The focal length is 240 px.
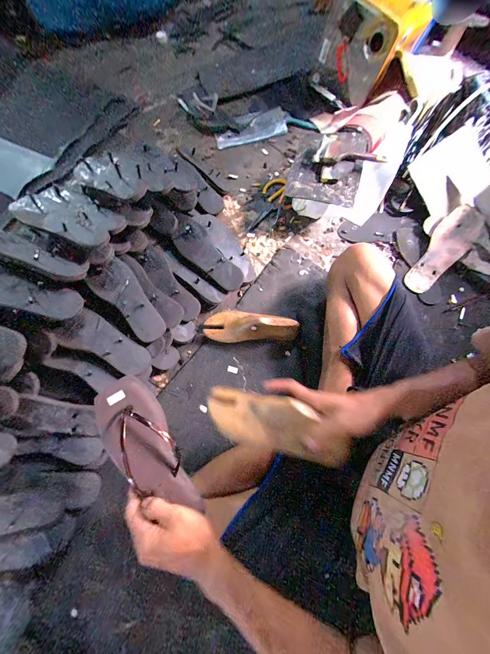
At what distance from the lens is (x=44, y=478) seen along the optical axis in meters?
0.478

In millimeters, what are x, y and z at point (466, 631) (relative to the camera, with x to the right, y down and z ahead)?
(149, 205, 160)

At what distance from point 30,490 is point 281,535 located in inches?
19.10

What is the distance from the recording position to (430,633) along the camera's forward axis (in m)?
0.180

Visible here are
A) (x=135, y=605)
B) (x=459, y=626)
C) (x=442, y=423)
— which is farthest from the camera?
(x=135, y=605)

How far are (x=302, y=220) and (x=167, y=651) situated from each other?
1.028 m

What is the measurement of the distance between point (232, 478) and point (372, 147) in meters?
0.906

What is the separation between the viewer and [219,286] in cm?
63.0

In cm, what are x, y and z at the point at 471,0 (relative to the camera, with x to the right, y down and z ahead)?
(80.1, -115.3, 84.2)

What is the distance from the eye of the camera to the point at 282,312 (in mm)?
611

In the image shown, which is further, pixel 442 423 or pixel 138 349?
pixel 138 349

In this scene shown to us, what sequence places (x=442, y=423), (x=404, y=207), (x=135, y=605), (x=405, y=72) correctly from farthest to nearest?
1. (x=405, y=72)
2. (x=404, y=207)
3. (x=135, y=605)
4. (x=442, y=423)

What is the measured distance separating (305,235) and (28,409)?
30.63 inches

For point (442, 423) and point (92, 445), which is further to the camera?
point (92, 445)

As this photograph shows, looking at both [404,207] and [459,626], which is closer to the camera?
[459,626]

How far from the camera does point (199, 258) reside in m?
0.627

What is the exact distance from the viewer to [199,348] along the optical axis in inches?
24.12

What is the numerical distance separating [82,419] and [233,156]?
0.866 meters

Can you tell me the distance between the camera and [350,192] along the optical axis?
615mm

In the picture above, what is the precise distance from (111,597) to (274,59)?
166.4 cm

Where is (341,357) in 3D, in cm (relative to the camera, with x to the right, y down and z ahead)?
(19.4, 6.2, 48.0)

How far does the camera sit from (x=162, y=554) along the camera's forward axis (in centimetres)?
29.4

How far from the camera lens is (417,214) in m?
0.682
